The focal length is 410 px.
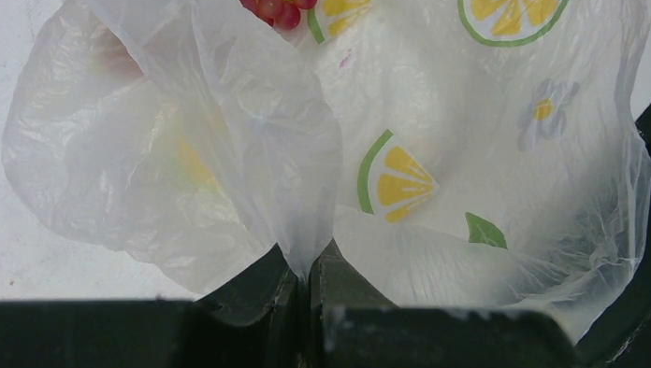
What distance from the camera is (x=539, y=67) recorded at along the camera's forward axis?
29.4cm

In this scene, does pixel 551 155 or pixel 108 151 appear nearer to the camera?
pixel 108 151

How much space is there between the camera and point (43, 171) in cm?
26.1

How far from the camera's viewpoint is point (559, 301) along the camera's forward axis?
28.2 centimetres

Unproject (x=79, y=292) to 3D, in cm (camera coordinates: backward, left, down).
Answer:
(-29.3, 18.0, 8.0)

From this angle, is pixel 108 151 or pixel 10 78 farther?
pixel 10 78

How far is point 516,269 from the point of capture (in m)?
0.290

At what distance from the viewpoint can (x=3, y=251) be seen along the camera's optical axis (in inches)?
11.53

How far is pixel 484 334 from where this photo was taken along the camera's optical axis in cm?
3.1

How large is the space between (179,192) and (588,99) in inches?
11.75

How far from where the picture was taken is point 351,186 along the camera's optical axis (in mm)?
293

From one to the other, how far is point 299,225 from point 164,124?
0.167 metres

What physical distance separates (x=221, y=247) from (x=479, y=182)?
0.623ft

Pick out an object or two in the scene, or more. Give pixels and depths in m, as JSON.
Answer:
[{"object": "bag", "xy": [310, 236], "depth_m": 0.119}]

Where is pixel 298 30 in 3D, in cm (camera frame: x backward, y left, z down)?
(-29.8, 2.0, -11.4)

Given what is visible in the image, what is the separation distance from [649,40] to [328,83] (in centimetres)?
24.5

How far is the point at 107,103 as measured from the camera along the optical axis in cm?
25.3
